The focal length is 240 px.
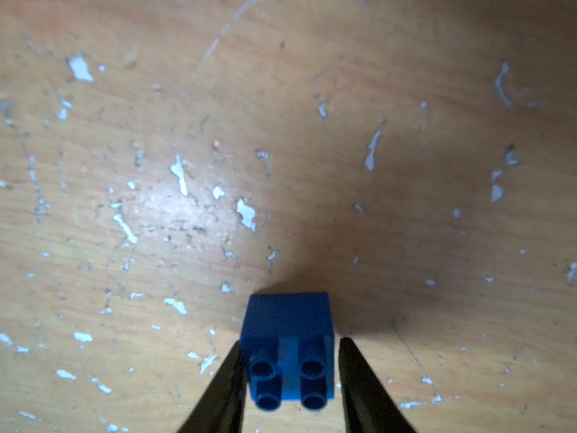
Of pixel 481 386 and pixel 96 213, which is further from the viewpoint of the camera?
pixel 481 386

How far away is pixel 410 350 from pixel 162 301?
10.7cm

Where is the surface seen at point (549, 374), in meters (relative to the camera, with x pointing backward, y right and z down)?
(-0.110, 0.117, 0.066)

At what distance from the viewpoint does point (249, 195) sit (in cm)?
8.1

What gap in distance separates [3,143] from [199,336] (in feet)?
0.303

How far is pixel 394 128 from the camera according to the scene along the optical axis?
0.073 metres

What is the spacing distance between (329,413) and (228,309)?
7.7 cm

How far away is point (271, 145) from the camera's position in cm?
7.5

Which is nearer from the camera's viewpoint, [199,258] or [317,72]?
[317,72]

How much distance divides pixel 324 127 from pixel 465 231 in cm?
5.9

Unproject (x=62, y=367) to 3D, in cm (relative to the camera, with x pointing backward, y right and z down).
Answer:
(-11.5, -10.8, 6.8)

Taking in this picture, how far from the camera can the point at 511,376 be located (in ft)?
0.364

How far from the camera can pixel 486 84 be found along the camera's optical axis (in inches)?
2.67

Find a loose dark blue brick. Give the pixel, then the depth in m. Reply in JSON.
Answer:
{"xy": [288, 337], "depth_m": 0.080}

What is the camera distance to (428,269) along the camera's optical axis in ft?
0.297

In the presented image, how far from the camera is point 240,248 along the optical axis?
0.292ft

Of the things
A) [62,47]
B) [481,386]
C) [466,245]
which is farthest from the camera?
[481,386]

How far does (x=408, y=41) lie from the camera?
6.5 centimetres
